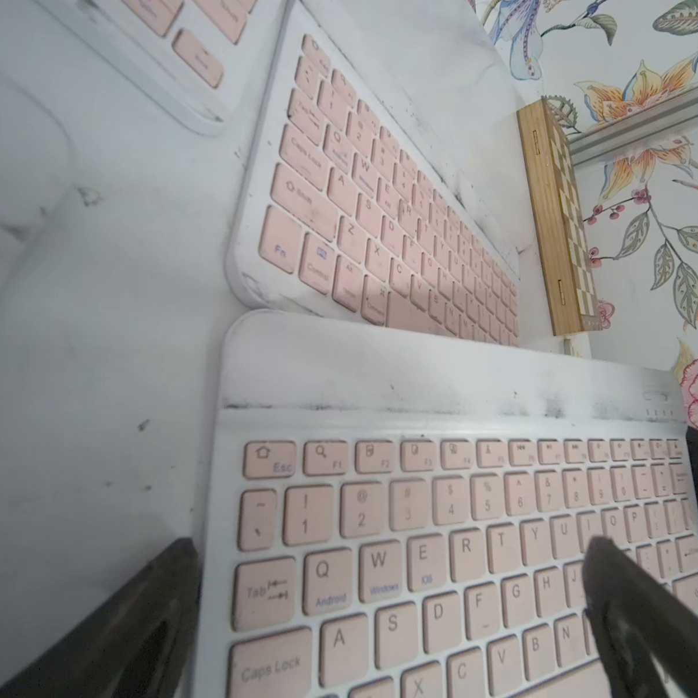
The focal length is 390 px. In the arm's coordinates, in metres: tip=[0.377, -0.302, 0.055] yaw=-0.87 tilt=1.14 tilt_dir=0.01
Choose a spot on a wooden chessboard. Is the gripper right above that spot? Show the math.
Wooden chessboard: pixel (559, 224)
Spot straight below the gripper: (336, 553)
Error right in the image ≈ 0.308 m
Error up in the image ≈ 0.253 m
Image right, in the arm's axes = (cos(yaw), sin(yaw)) = (cos(-0.87), sin(-0.87)) = (0.645, -0.764)
Image up, in the arm's axes = (-sin(yaw), cos(yaw)) = (0.764, 0.645)
Move = error right × image right + error up × image up = 0.308 × (0.645, -0.764) + 0.253 × (0.764, 0.645) = (0.392, -0.072) m
New position = tip + move = (0.377, -0.302) + (0.392, -0.072) = (0.769, -0.374) m
Distance to move = √(0.392² + (-0.072)²) = 0.399 m
Lined up (within 0.02 m)? 0.399 ≥ 0.02, so no
